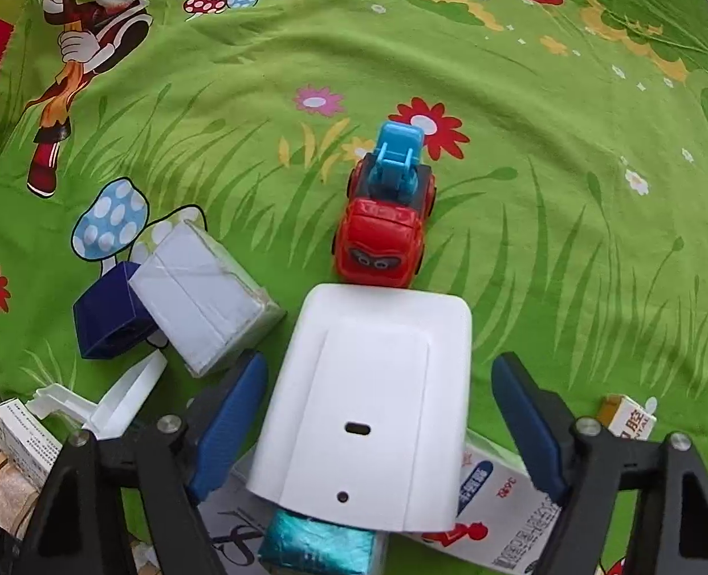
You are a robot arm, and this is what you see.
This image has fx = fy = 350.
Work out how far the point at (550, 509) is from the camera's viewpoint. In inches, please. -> 3.6 inches.
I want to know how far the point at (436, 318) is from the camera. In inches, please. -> 4.5 inches.
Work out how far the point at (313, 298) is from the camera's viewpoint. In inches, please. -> 4.9 inches.
